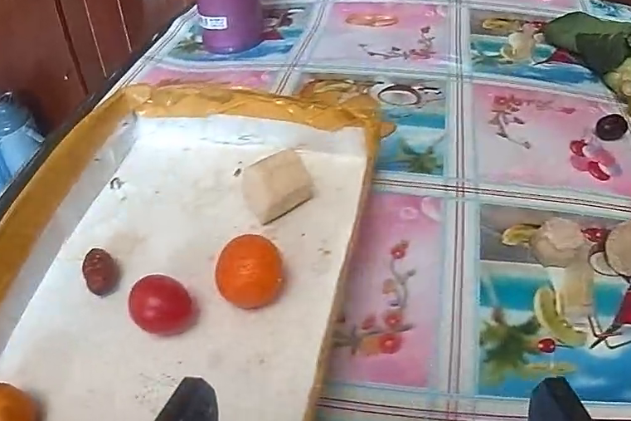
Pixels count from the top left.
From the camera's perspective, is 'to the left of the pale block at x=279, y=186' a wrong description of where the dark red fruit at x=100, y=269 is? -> no
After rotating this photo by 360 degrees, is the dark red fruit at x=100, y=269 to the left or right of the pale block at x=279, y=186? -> left
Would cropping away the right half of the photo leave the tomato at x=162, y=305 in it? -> yes
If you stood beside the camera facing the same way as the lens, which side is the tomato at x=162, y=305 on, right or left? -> left
